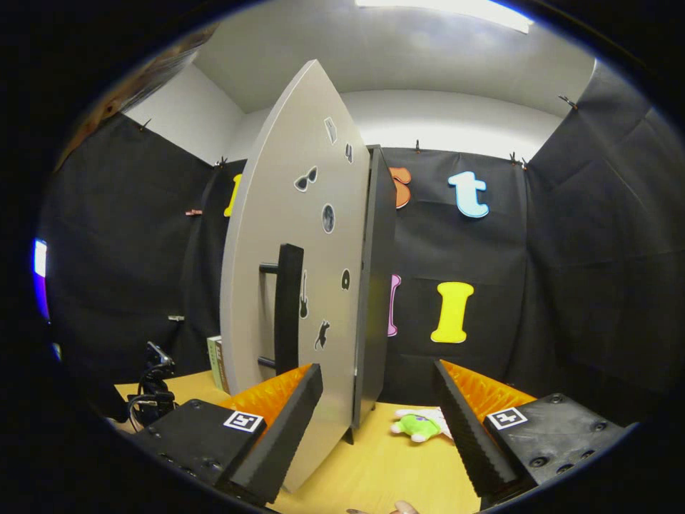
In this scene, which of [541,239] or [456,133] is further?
[456,133]

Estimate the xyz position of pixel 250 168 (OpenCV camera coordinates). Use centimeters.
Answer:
(-7.9, -8.3, 16.8)

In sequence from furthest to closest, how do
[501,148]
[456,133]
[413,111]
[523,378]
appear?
[413,111]
[456,133]
[501,148]
[523,378]

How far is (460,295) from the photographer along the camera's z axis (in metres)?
0.901

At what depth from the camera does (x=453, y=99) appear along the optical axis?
124.5cm

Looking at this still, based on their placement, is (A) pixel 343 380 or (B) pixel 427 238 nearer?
(A) pixel 343 380

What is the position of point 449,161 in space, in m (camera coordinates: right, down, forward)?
(0.534, -0.569, 0.996)

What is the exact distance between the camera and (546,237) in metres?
0.677

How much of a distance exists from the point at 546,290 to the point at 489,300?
0.925 ft

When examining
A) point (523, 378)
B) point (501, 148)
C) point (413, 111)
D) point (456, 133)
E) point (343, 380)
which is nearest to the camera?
point (343, 380)

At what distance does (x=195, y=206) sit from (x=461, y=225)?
1.606 m

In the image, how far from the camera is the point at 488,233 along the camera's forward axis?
0.896 m

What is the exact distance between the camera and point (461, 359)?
857mm

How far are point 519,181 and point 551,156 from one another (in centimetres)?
30.8

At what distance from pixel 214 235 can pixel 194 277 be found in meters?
0.331

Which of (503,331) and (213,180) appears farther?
(213,180)

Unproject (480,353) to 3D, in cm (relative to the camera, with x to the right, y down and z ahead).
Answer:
(62.9, 51.3, 83.5)

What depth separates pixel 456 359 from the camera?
0.863 meters

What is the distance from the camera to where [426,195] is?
0.994 m

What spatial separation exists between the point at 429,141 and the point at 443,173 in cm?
28.9

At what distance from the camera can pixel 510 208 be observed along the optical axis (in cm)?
87.8

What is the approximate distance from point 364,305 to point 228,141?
87.19 inches

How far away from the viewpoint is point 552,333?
0.547 metres
